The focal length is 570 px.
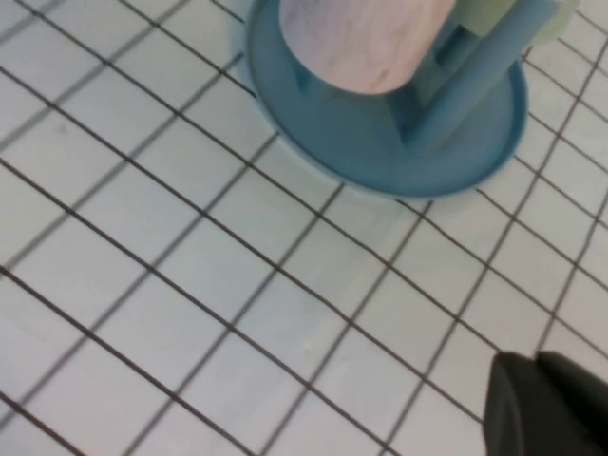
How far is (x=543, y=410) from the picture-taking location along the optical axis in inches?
3.59

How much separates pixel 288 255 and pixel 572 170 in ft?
0.683

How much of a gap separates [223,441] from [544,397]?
191mm

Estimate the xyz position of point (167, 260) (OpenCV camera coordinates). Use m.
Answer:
(-0.066, 0.010, 0.283)

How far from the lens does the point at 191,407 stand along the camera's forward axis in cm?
26.0

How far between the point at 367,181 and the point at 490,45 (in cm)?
9.6

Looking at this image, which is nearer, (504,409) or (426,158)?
(504,409)

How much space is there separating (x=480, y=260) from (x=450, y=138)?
0.080m

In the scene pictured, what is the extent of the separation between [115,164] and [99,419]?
0.125 m

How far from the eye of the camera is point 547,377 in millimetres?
101

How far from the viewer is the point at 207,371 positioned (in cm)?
26.8

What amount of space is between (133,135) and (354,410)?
18.1 cm

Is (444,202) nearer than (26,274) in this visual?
No

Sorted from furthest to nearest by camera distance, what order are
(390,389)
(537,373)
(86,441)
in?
(390,389), (86,441), (537,373)

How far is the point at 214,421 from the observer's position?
0.261 m

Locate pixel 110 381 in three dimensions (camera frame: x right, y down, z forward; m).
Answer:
(-0.084, 0.062, 0.255)

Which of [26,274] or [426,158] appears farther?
[426,158]

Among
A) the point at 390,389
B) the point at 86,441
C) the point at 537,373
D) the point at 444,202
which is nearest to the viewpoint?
the point at 537,373

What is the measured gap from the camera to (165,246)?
0.285 m

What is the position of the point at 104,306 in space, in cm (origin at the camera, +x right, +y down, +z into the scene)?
(-9.0, 3.0, 26.6)

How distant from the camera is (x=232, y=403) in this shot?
26.6 cm

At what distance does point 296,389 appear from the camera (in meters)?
0.276

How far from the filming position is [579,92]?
41.1cm
